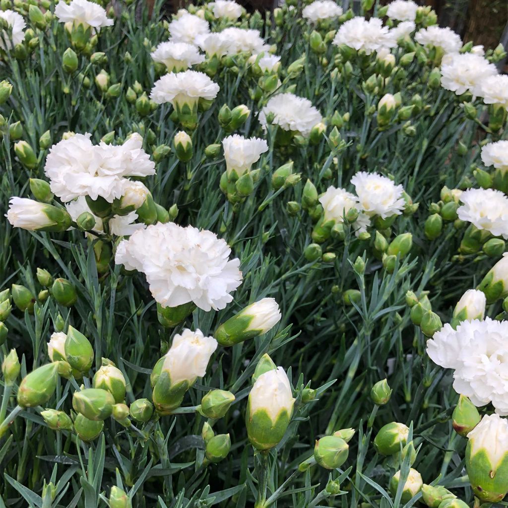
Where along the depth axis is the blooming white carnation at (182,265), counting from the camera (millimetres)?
About 264 mm from the camera.
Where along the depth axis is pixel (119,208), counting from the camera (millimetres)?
About 291 mm from the camera.
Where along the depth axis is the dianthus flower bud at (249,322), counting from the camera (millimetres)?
About 280 mm from the camera.
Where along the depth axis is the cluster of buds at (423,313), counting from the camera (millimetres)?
About 321 mm from the camera.
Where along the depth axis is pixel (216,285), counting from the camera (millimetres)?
About 267 mm from the camera.
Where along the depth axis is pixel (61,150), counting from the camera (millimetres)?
About 294 mm from the camera.
